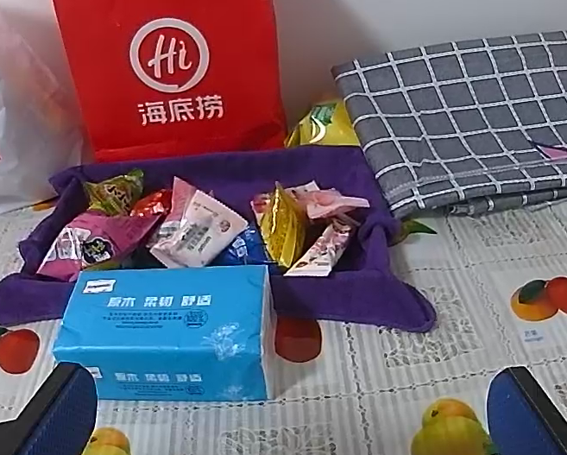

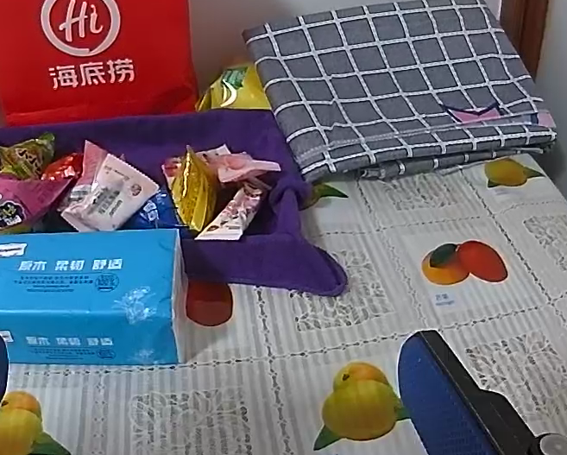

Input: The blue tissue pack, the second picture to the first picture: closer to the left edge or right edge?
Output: Right edge
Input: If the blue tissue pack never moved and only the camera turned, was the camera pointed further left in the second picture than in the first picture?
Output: No
